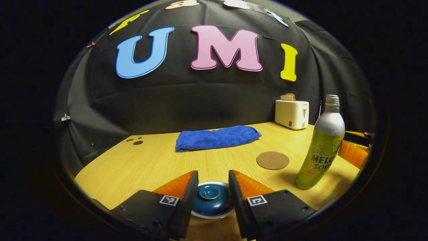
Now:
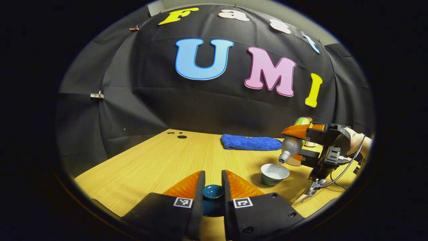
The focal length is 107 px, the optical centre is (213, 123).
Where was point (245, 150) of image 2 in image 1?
[203, 150]
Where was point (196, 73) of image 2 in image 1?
[135, 69]
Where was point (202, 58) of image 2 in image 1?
[140, 53]
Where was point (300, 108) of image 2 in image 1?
[277, 84]
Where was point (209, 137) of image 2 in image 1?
[166, 138]
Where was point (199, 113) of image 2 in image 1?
[150, 112]
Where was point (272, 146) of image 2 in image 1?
[242, 138]
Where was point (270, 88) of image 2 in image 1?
[227, 65]
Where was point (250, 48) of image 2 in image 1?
[194, 27]
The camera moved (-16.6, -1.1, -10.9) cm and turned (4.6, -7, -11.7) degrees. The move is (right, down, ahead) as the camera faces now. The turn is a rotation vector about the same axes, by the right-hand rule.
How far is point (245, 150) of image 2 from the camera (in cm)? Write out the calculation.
In image 1: (203, 150)
Lens distortion: too large to triangulate
Depth by eye ≈ 47.4 cm
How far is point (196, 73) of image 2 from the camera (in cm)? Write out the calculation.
In image 1: (135, 69)
Lens distortion: too large to triangulate
Depth by eye ≈ 52.0 cm
